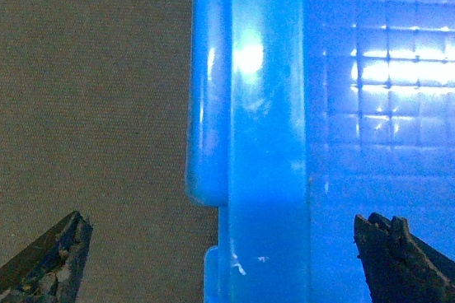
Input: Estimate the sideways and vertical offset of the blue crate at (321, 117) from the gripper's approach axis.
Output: 0.076 m to the right, then 0.025 m down
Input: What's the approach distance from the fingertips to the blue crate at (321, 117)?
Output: 0.133 m
